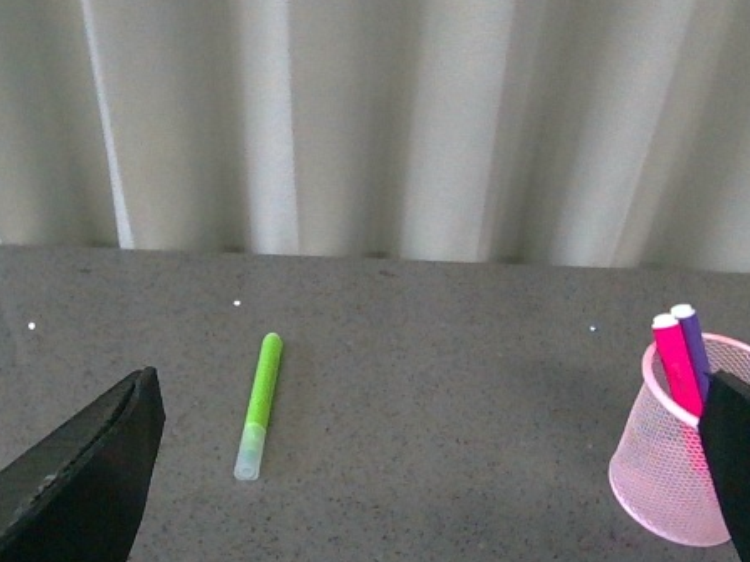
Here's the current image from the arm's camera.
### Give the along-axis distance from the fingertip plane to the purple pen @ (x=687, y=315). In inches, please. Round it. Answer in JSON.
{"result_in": 9}

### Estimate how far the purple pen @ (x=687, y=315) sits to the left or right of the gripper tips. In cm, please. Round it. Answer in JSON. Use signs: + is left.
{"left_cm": -17}

